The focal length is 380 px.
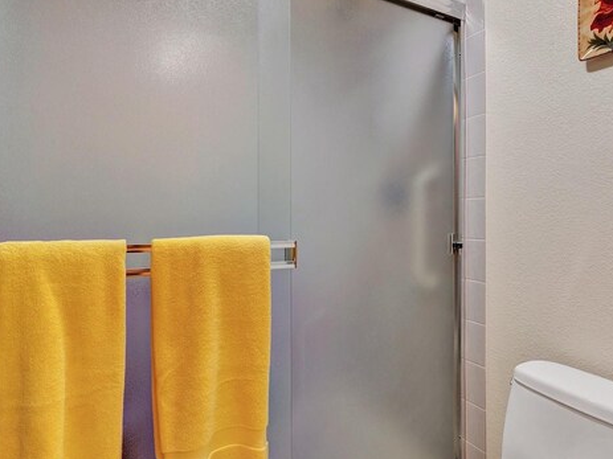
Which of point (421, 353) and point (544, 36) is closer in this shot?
point (544, 36)

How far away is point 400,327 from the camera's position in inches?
50.7

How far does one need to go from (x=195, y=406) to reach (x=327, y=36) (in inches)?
40.9

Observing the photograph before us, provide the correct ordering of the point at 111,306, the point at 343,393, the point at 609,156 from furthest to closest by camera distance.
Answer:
the point at 343,393
the point at 609,156
the point at 111,306

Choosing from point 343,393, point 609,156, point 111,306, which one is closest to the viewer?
point 111,306

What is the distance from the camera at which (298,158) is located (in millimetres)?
1082

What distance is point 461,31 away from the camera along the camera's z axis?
53.6 inches

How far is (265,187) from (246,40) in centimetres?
38

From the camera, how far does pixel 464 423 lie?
54.4 inches

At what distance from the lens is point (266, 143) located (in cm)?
102

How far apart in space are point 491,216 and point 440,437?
827 mm

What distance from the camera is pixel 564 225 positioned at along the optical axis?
105cm

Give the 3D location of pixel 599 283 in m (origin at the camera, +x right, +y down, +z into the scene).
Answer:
(0.78, 0.14, 0.97)

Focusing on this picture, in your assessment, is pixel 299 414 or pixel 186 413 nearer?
pixel 186 413

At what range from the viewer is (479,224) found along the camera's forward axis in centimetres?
131

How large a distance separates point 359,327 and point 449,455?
67 centimetres

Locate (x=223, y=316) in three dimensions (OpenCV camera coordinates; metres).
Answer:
(-0.19, 0.20, 0.88)

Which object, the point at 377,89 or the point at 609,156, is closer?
the point at 609,156

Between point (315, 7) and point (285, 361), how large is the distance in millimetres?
1013

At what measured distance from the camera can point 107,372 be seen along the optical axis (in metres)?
0.77

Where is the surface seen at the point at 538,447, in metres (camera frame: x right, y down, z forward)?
(0.58, 0.54, 0.92)

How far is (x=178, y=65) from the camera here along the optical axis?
0.93 m

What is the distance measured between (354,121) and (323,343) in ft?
2.25
